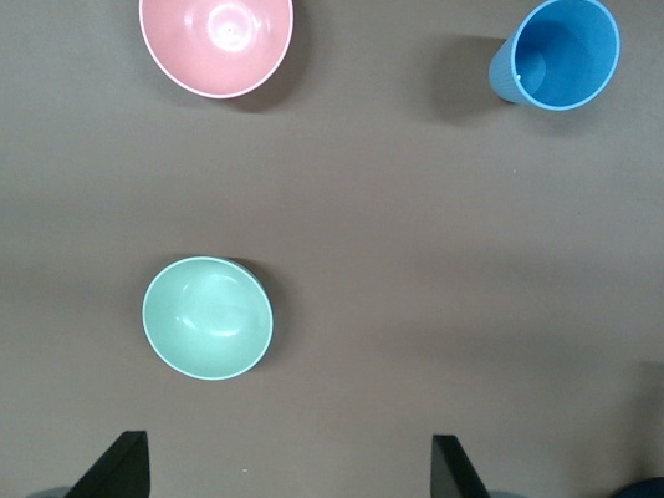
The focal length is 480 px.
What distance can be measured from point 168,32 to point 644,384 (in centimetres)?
62.9

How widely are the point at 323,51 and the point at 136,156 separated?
8.72 inches

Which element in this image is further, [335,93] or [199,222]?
[199,222]

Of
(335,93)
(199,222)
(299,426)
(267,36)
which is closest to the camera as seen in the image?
(267,36)

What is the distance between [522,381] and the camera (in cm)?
54.9

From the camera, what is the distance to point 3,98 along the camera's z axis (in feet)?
1.627

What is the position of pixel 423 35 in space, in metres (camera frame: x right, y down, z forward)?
(0.088, -0.206, 0.474)

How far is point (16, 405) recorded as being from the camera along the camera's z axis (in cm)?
57.4

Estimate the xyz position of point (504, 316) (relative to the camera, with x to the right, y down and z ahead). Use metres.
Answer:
(0.191, 0.076, 0.533)

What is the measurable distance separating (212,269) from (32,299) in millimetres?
217

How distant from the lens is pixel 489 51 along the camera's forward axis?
0.476 m

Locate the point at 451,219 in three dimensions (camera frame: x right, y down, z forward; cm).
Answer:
(12.7, -3.0, 51.2)

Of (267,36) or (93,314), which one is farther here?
(93,314)

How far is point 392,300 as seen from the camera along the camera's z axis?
0.533m

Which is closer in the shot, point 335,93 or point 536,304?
point 335,93

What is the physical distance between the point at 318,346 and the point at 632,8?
0.460m

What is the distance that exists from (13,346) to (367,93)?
0.499 meters

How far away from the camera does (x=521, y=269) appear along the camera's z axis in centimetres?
52.1

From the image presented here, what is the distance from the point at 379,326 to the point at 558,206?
0.229 meters

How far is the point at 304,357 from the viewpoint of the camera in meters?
0.552

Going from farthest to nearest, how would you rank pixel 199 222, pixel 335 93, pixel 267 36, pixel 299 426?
pixel 299 426, pixel 199 222, pixel 335 93, pixel 267 36

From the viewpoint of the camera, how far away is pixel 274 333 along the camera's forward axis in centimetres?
54.7

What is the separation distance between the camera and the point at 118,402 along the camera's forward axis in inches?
22.48
